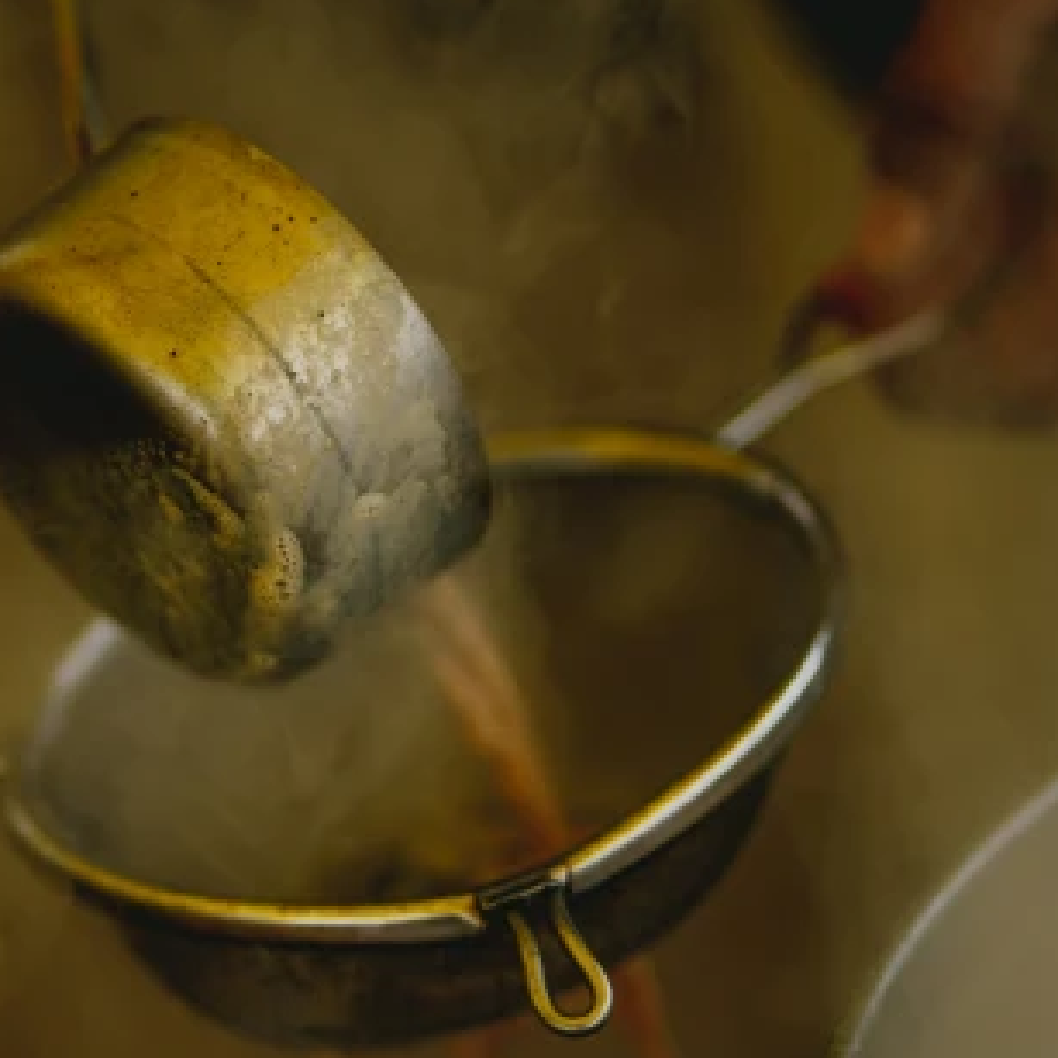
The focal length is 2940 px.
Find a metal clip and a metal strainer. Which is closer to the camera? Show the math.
Metal clip: at (535, 952), depth ~ 47.0 cm
Metal strainer: at (391, 790), depth ~ 64.2 cm
Compare the depths: 47.0 < 64.2
Answer: metal clip
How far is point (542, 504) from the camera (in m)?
0.623
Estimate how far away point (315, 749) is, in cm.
63.8
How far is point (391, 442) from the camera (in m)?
0.485
